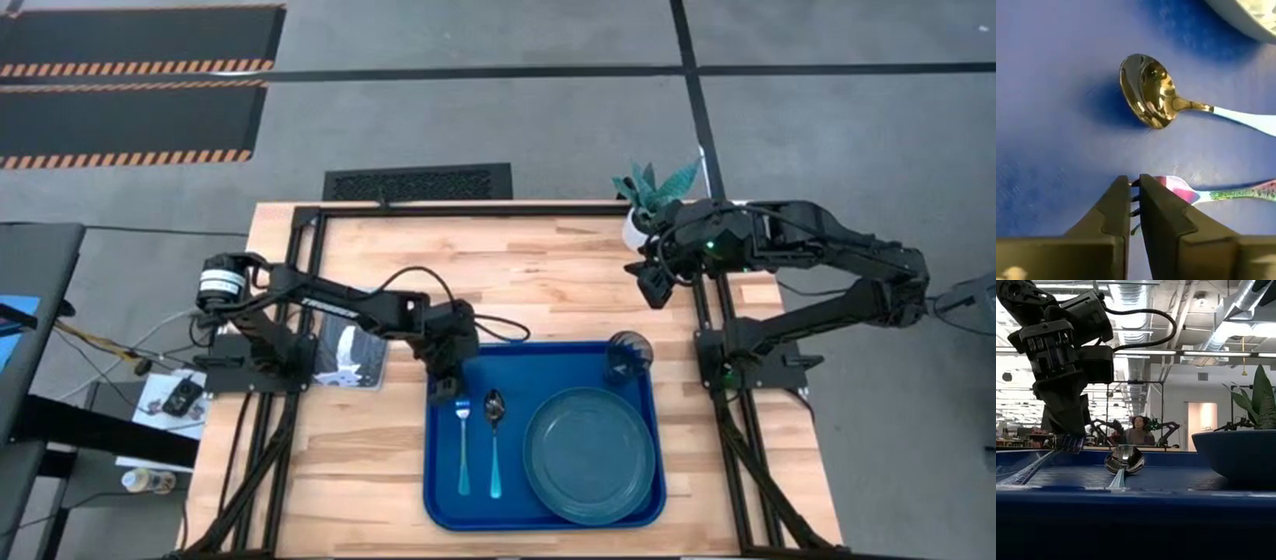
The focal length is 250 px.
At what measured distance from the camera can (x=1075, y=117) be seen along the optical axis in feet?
0.455

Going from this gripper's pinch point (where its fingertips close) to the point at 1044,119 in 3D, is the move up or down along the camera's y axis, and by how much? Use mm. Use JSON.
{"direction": "up", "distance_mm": 31}

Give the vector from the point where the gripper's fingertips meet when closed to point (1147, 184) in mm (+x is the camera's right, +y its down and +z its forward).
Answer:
(5, -4, -16)

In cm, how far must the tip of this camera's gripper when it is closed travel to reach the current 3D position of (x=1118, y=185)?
1.9

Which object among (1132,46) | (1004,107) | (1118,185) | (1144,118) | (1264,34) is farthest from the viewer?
(1264,34)

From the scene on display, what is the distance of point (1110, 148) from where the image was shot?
0.150 metres

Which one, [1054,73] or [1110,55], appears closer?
[1054,73]

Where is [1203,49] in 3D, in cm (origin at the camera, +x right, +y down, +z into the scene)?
(5.2, -7.1, 20.3)

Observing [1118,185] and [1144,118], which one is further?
[1144,118]

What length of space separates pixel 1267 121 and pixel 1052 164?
19.9cm

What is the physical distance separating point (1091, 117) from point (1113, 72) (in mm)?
33

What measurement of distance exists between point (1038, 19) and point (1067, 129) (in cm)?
6.1

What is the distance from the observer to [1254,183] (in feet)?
0.741

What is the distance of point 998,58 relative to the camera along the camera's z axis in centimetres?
11.8

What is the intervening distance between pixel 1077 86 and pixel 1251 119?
15.8 cm

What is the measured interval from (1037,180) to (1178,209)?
8.0cm

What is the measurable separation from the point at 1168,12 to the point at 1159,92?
0.074 metres

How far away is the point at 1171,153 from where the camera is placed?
0.176 metres

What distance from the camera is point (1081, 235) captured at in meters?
0.057

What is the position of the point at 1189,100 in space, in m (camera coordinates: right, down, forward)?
(0.036, -0.027, 0.179)

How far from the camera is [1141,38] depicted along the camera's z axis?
170 millimetres

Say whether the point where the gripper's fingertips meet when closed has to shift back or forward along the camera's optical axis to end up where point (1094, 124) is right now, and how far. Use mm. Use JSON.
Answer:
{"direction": "forward", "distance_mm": 35}

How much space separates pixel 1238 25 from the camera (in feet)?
0.638

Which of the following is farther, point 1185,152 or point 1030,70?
point 1185,152

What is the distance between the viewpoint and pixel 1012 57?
0.122 metres

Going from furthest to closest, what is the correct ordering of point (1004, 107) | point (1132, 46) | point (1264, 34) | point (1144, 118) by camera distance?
point (1264, 34) > point (1132, 46) > point (1144, 118) > point (1004, 107)

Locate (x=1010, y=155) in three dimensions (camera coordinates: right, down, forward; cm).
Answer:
(-6.2, 0.8, 11.8)
